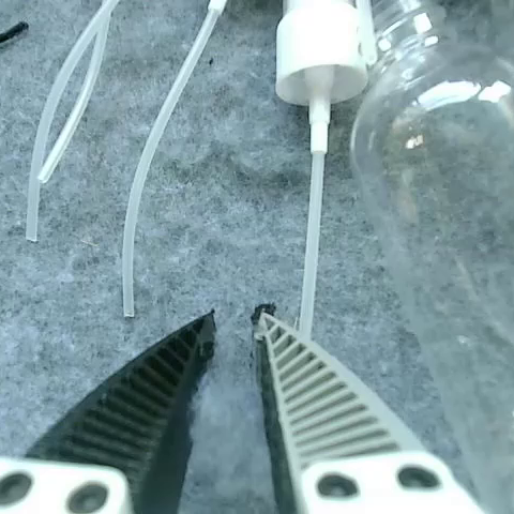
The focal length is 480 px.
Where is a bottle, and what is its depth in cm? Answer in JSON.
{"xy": [462, 141], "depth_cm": 11.5}
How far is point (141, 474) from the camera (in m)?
0.080
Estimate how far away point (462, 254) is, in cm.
12.4
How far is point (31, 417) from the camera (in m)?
0.150
